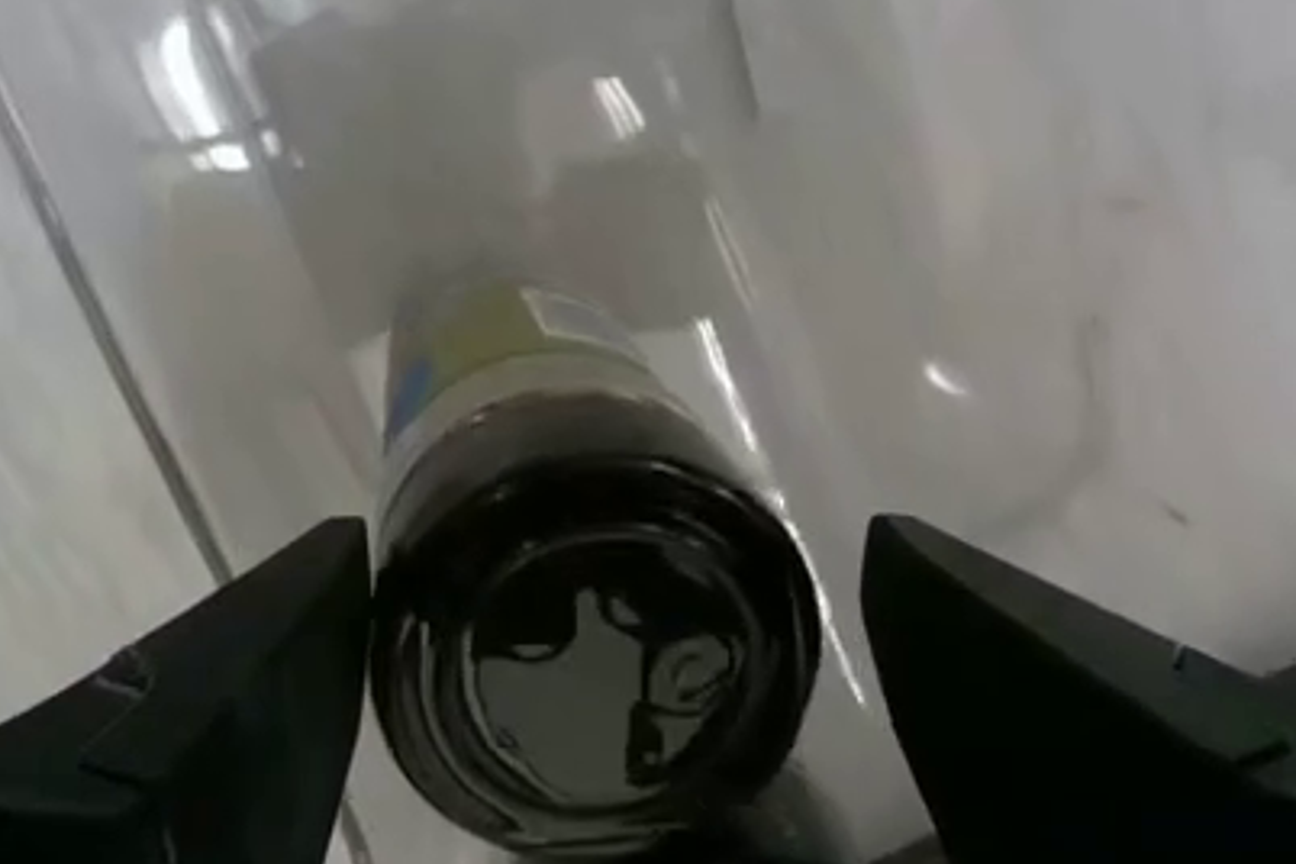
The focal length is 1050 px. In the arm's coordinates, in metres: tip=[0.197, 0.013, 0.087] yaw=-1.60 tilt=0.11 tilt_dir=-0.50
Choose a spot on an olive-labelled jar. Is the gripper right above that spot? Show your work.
Olive-labelled jar: pixel (594, 643)
Where the gripper would land: (644, 576)
Offset right in the picture ≈ -0.006 m
Offset up in the picture ≈ -0.002 m
Picture right, in the arm's axes = (cos(yaw), sin(yaw)) = (cos(-1.60), sin(-1.60)) = (-0.029, -1.000)
Picture up, in the arm's axes = (-sin(yaw), cos(yaw)) = (1.000, -0.029)
Move = offset right · picture right + offset up · picture up = -0.006 · (-0.029, -1.000) + (-0.002) · (1.000, -0.029) = (-0.002, 0.006) m
Target = tip + move = (0.197, 0.013) + (-0.002, 0.006) = (0.195, 0.019) m
Length of the move = √((-0.002)² + 0.006²) = 0.006 m
Lined up (within 0.02 m)? 0.006 < 0.02, so yes
